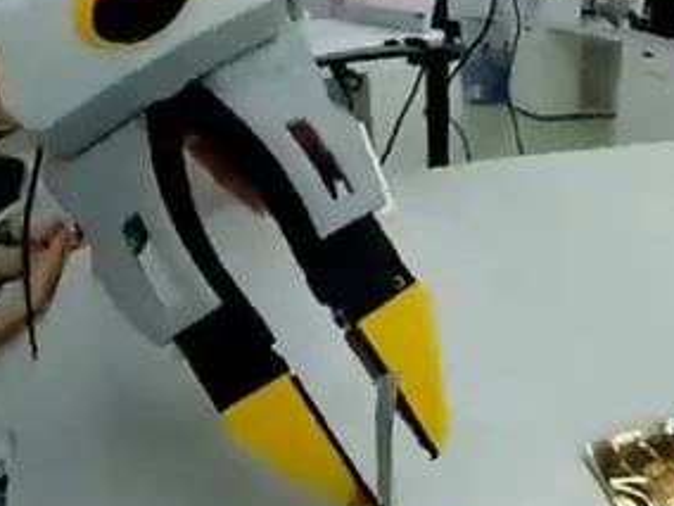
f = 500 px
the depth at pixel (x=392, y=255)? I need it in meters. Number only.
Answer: 0.135
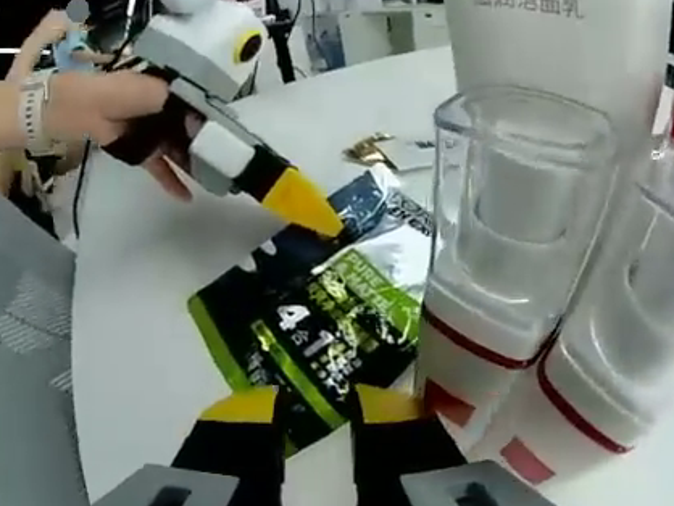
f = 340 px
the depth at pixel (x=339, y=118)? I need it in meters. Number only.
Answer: 0.386
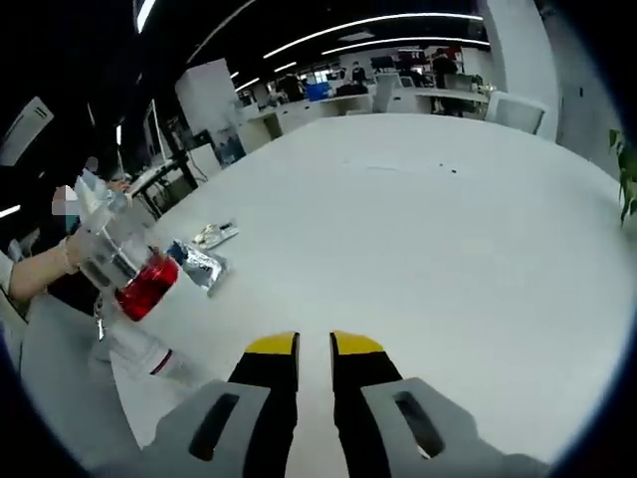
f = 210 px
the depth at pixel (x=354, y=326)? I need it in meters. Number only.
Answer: 0.164
